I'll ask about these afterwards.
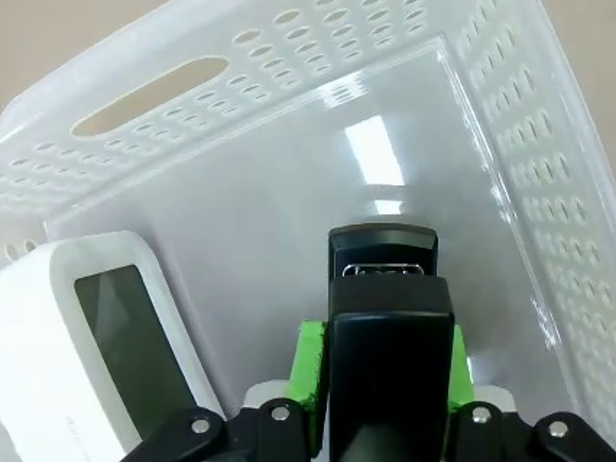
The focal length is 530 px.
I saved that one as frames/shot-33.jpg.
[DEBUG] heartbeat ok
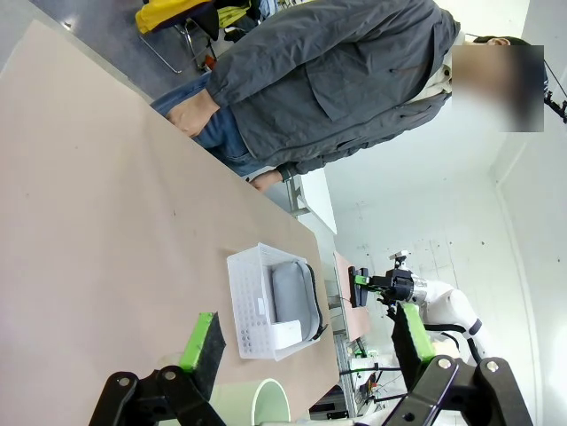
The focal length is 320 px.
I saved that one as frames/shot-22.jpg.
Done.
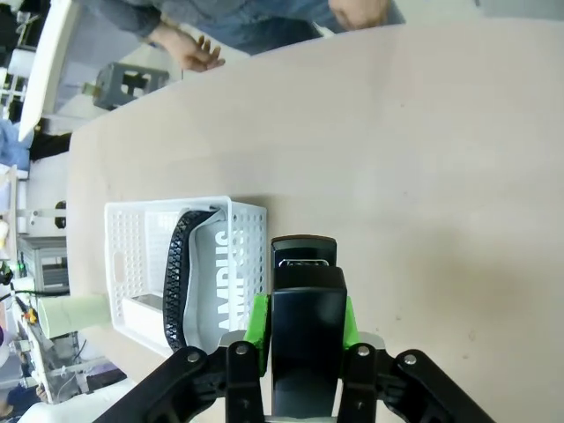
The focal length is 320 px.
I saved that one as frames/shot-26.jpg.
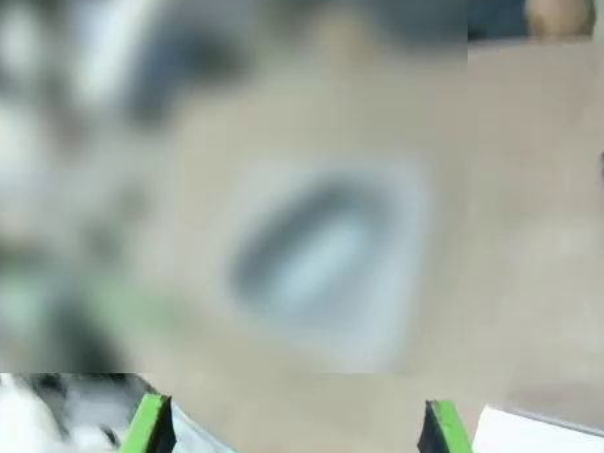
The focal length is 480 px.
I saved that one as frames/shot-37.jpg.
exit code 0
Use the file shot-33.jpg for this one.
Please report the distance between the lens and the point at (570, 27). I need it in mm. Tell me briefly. Somewhere near 161 millimetres.
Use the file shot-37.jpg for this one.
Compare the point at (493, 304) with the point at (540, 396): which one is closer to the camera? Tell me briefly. Should be the point at (540, 396).
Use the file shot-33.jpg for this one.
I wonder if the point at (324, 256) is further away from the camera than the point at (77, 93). yes
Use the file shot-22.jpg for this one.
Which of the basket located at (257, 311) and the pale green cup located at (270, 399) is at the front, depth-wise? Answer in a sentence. The pale green cup sits closer.
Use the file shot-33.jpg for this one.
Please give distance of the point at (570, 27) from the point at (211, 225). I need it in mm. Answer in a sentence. I get 152 millimetres.
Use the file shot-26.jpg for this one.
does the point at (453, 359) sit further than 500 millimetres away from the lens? no
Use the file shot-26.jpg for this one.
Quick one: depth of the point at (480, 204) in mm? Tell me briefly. Approximately 206 millimetres.
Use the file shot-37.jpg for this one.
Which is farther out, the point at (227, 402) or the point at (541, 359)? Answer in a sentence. It's the point at (227, 402).
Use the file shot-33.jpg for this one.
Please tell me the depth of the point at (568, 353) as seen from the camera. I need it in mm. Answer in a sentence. The depth is 168 millimetres.
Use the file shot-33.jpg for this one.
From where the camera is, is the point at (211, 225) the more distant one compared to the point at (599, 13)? yes
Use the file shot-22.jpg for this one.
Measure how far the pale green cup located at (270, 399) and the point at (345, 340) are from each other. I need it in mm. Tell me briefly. Roughly 1854 millimetres.
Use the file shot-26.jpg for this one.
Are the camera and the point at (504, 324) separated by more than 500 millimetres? no
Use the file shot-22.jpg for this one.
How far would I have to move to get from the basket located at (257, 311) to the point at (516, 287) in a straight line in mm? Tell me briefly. About 3470 millimetres.
